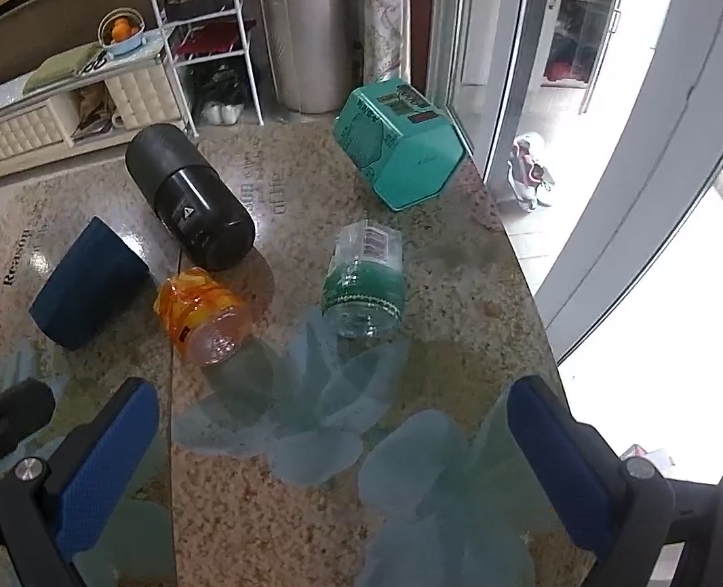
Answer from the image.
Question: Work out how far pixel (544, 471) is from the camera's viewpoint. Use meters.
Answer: Estimated at 0.091 meters.

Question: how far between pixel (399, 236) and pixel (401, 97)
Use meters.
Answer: Around 0.134 meters.

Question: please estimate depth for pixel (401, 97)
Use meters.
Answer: Roughly 0.353 meters from the viewpoint.

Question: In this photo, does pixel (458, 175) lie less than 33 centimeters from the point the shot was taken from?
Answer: no

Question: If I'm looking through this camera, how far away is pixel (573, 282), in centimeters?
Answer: That's 77.5 centimeters.

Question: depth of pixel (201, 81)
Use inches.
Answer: Looks like 59.5 inches.

